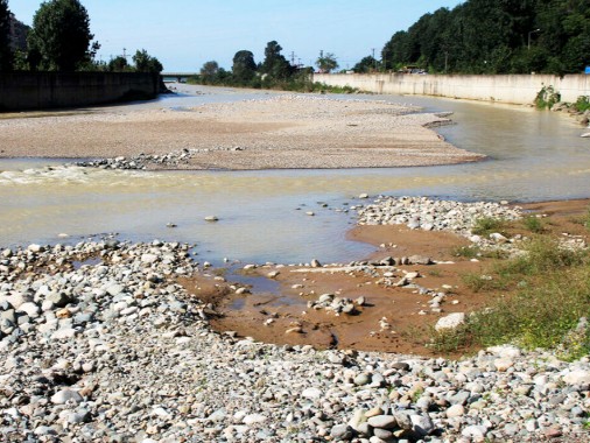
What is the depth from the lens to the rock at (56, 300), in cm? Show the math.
Edge pixels: (45, 300), (71, 297)
Physical size parallel to the image plane ≈ 36.2 cm
Size in the image = √((71 - 45)² + (300 - 297)²) = 26 px
Focal length ≈ 770 px
Distance = focal length × physical size / size in the image = 770 × 36.2 / 26 = 1072.1 cm
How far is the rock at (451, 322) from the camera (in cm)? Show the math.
Edge pixels: (434, 325), (465, 318)
Physical size parallel to the image plane ≈ 40.1 cm
Size in the image = √((465 - 434)² + (325 - 318)²) = 32 px
Distance = focal length × physical size / size in the image = 770 × 40.1 / 32 = 964.9 cm
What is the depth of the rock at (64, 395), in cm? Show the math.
Edge pixels: (50, 400), (81, 395)
Physical size parallel to the image plane ≈ 30.9 cm
Size in the image = √((81 - 50)² + (400 - 395)²) = 31 px
Distance = focal length × physical size / size in the image = 770 × 30.9 / 31 = 767.5 cm
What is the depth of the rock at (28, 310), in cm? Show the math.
Edge pixels: (19, 305), (38, 315)
Physical size parallel to the image plane ≈ 29.0 cm
Size in the image = √((38 - 19)² + (315 - 305)²) = 21 px
Distance = focal length × physical size / size in the image = 770 × 29.0 / 21 = 1063.3 cm
